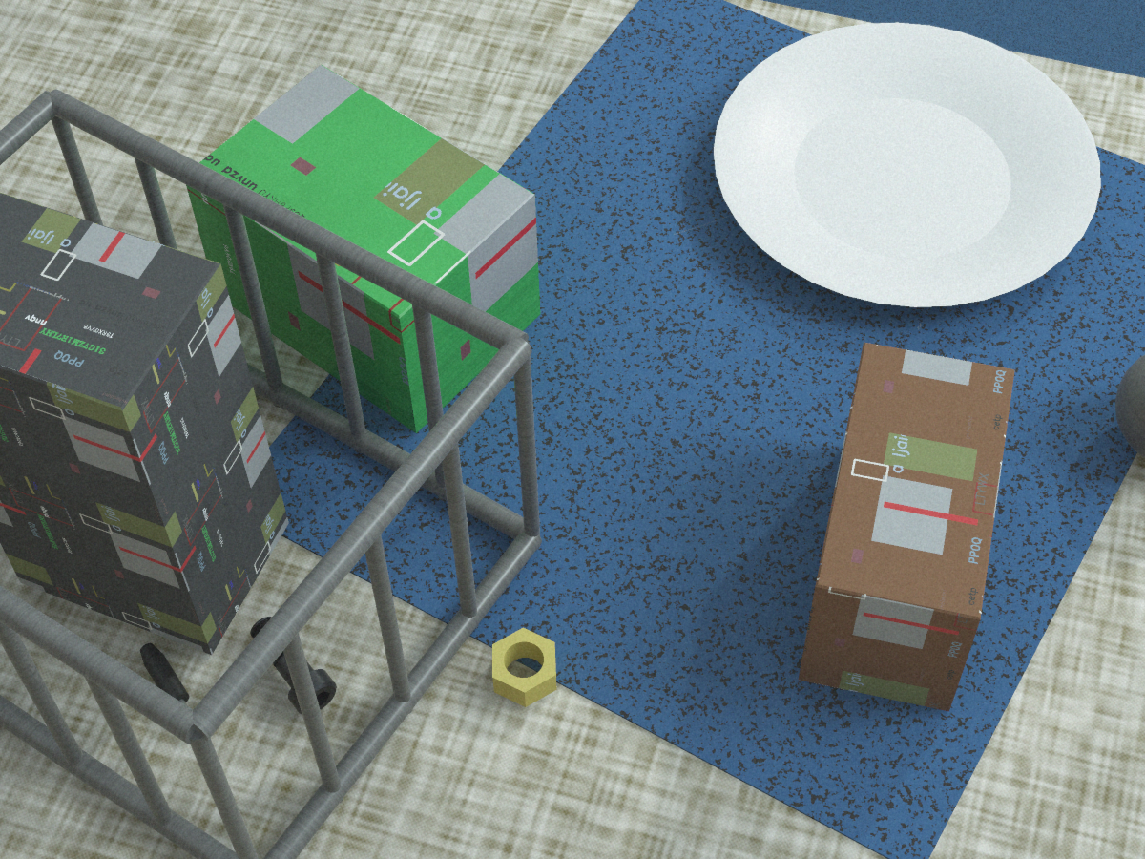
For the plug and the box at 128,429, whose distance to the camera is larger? plug
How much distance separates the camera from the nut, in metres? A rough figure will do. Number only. 0.77
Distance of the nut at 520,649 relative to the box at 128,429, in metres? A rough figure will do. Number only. 0.20
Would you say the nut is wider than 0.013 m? Yes
